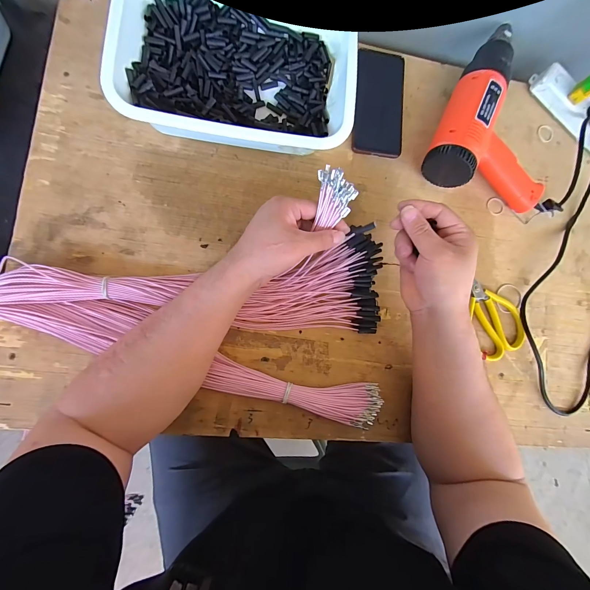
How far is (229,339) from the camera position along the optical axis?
384 millimetres

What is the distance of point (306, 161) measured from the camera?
0.422 metres

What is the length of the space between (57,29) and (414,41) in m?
0.547

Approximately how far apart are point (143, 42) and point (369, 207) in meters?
0.365

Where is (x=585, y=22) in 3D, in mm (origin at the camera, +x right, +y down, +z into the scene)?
(450, -422, 449)

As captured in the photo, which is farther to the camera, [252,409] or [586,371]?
[586,371]

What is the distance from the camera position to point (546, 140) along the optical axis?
488 mm

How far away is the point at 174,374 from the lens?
296 millimetres

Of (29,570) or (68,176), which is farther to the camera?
(68,176)

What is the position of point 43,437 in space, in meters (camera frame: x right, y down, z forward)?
(-0.222, 0.126, 0.256)

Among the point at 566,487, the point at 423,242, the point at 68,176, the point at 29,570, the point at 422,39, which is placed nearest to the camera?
the point at 29,570

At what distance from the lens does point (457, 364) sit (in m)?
0.333

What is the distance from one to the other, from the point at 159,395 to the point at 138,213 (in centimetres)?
23.7

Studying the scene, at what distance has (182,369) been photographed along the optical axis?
0.985ft

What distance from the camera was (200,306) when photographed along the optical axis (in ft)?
0.975

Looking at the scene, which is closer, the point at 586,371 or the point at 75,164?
the point at 75,164

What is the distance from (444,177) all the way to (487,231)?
12.1 centimetres

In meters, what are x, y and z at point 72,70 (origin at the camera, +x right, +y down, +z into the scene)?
(-0.294, -0.297, 0.382)

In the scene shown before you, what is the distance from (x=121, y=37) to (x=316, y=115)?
0.812ft

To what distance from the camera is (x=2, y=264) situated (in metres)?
0.327

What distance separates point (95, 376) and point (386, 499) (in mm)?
442

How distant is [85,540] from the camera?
23.4 centimetres

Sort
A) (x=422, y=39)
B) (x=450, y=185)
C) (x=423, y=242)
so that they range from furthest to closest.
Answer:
(x=422, y=39), (x=450, y=185), (x=423, y=242)
